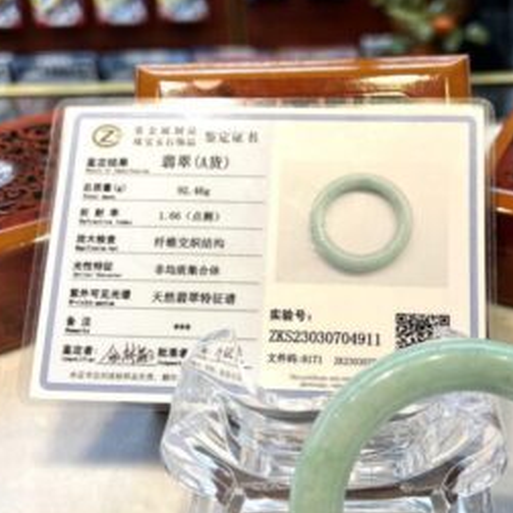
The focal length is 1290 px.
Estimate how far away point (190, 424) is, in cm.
29.5
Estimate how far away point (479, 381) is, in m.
0.26
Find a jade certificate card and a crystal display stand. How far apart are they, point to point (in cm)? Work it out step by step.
Jade certificate card: pixel (259, 243), depth ~ 31.0 cm
Crystal display stand: pixel (381, 497), depth ~ 30.2 cm
Offset in the image plane ~ 6.6 cm
Depth offset = 31.0 - 30.2 = 0.8 cm
Straight-line distance = sqrt(offset in the image plane**2 + depth offset**2) = sqrt(6.6**2 + 0.8**2) = 6.6 cm
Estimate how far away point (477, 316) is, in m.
0.30
